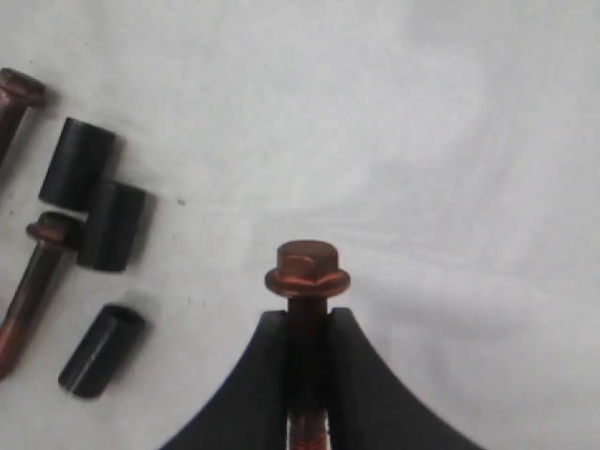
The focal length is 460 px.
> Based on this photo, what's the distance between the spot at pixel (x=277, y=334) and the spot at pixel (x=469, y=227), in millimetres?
92
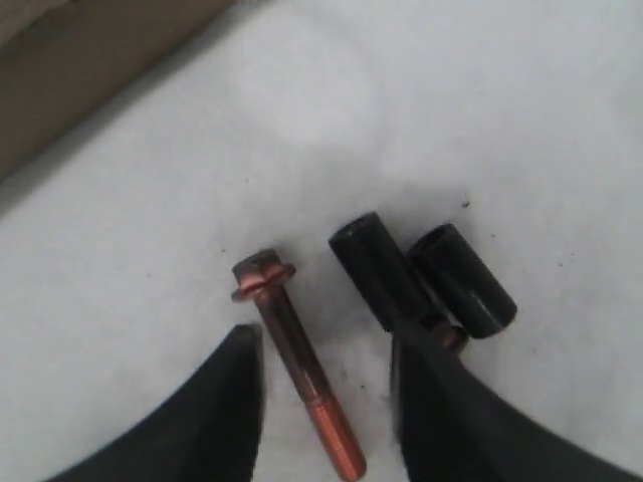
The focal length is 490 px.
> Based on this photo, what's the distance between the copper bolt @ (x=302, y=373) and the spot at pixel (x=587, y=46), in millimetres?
156
